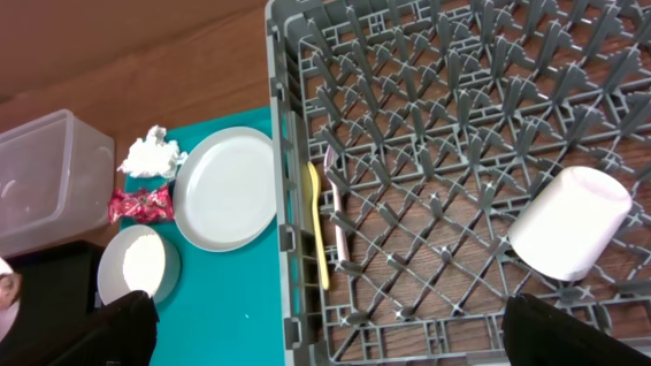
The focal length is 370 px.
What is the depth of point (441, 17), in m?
0.472
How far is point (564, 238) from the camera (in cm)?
32.1
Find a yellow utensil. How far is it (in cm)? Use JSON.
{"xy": [311, 166], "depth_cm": 47.9}
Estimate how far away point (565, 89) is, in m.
0.418
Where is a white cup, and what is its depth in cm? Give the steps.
Pixel: (564, 229)
Opposite edges: (536, 268), (603, 172)
Span in pixels = √((603 − 536)² + (268 − 172)²) = 117 px
Physical span ≈ 10.1 cm
Depth = focal length × physical span / span in pixels = 370 × 10.1 / 117 = 31.9 cm
